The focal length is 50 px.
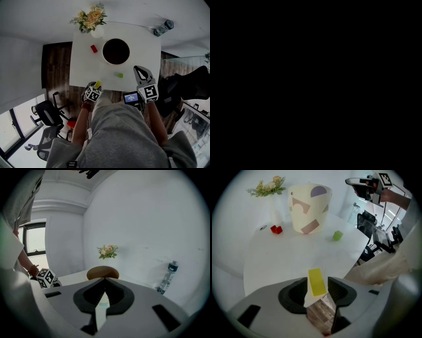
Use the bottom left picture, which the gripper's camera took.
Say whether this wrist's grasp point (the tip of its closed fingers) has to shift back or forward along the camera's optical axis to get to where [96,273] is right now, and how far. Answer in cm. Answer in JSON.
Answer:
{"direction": "forward", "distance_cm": 21.7}

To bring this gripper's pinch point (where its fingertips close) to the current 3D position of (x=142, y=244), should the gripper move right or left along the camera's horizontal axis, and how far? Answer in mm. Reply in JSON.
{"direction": "right", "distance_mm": 310}

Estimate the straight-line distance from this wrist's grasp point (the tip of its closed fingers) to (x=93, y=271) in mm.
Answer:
218

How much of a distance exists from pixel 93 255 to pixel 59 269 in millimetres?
1210

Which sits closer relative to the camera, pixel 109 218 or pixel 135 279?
pixel 135 279

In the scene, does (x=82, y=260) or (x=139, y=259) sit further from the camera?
(x=82, y=260)

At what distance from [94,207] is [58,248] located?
136.0 cm

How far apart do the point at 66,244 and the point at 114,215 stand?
1.417m

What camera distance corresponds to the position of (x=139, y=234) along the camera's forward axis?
0.347 meters

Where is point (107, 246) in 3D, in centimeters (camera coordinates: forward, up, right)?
(64.1, 8.9, 3.4)

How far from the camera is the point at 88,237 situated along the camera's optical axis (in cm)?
105.3

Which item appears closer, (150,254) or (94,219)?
(150,254)

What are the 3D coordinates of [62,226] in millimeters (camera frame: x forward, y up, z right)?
(1030, 756, -1200)

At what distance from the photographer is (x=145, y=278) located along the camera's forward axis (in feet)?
1.083

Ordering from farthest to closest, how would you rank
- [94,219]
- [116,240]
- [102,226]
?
[94,219] > [102,226] > [116,240]

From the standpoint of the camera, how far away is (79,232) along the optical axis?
1381mm

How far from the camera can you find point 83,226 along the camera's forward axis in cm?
122.7

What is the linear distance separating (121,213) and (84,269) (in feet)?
5.814

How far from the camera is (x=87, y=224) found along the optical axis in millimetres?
1059

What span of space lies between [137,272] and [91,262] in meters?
0.922

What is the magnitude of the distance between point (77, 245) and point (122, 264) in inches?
55.82

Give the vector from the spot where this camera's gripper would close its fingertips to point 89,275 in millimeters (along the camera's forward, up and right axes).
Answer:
(171, -80, -82)

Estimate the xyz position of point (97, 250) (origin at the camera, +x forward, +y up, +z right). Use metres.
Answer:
(0.825, 0.037, -0.122)

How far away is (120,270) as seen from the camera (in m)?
0.535

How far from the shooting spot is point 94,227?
816mm

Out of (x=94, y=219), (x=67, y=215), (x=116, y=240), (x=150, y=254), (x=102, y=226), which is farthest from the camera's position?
(x=67, y=215)

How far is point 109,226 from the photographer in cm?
56.8
